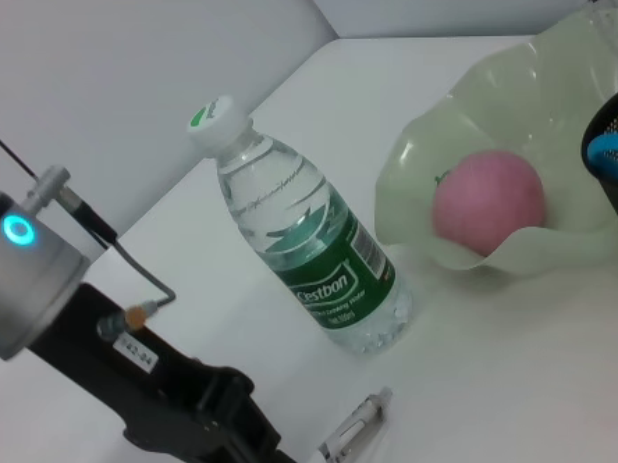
Relative to the pen near 357,427, the surface at 132,295 is further back by 13 inches.
Along the depth axis, the surface at 123,288 lies beyond the surface at 432,245 by 14 inches.
The distance from the camera to the bottle near 309,235 is 19 inches.
